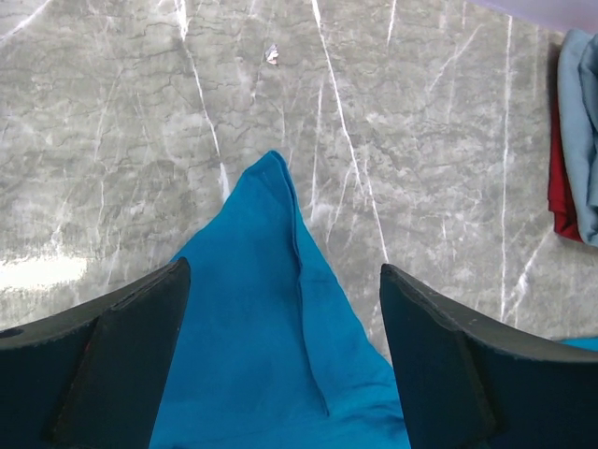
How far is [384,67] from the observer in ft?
0.948

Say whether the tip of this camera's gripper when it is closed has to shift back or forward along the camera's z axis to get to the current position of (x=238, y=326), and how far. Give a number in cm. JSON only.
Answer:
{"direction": "forward", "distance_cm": 6.2}

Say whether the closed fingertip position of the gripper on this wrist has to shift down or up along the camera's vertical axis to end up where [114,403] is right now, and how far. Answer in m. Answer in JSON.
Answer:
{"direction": "down", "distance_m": 0.027}

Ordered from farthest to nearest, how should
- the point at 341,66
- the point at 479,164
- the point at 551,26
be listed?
the point at 551,26 > the point at 479,164 > the point at 341,66

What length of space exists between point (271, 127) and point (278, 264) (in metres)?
0.089

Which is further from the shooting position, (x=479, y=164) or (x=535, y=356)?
(x=479, y=164)

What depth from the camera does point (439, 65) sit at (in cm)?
31.8

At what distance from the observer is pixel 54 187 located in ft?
0.601

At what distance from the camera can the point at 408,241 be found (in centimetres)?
28.0

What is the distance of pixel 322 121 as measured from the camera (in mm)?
258

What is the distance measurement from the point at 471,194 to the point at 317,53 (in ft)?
0.578

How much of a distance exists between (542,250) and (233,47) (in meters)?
0.334

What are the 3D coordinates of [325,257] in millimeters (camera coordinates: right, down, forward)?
(19, 21, 247)

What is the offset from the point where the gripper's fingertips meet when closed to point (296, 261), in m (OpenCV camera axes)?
(0.005, 0.004, 0.083)

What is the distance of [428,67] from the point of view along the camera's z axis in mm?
311

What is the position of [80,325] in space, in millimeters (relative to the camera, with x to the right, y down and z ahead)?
(-48, 22, 81)

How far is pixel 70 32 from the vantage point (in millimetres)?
194

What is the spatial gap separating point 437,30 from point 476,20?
0.059 metres

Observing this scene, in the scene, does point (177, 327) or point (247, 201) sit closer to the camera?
point (177, 327)

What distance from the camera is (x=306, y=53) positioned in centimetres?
25.8

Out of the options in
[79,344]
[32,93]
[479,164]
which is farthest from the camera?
[479,164]

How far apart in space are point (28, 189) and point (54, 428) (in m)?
0.149

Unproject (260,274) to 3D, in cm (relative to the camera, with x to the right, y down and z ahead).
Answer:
(-2.2, 2.9, 22.0)

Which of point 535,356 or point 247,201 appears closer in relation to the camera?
point 535,356

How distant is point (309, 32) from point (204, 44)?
0.080 meters

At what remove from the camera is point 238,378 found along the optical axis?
0.208 metres

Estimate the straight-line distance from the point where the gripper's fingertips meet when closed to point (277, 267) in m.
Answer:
0.078
